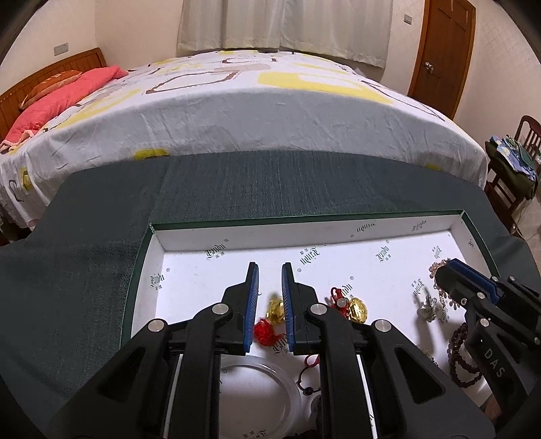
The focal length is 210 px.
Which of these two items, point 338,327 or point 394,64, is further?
point 394,64

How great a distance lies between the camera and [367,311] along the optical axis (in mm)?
136

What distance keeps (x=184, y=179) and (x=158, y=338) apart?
0.238 metres

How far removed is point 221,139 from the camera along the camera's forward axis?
1.024 ft

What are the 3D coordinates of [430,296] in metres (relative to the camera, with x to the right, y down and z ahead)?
(0.146, 0.071, 0.140)

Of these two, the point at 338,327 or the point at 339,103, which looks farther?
the point at 339,103

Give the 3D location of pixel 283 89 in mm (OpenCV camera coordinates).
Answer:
(19, -202, 282)

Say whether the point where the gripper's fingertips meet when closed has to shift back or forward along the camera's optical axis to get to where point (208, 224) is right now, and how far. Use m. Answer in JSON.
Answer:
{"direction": "forward", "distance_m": 0.020}

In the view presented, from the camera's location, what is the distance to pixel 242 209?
223 mm

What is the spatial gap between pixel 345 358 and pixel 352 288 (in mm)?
110

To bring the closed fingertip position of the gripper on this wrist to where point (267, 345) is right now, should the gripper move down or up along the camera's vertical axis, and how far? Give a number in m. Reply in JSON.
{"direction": "down", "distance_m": 0.049}

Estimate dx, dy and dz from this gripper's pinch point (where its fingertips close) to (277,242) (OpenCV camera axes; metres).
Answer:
(0.005, -0.015, 0.037)

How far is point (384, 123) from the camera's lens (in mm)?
299

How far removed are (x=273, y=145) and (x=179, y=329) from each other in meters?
0.303

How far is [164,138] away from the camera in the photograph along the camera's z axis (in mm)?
305

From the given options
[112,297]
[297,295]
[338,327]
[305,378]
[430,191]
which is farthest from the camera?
[430,191]

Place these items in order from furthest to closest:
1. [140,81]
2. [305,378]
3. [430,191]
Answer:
1. [140,81]
2. [430,191]
3. [305,378]

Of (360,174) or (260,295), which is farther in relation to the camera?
(360,174)

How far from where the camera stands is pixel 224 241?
0.531ft

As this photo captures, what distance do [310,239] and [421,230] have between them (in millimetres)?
129

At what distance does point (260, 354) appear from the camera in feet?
0.381

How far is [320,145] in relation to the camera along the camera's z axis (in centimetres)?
32.1

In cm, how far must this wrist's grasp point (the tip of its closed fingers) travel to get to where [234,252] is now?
4.7

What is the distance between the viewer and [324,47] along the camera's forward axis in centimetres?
113.2

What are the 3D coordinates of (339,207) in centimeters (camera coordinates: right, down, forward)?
(8.0, -1.3, 23.4)

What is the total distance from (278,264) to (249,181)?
0.130 m

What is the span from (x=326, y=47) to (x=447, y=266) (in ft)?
5.520
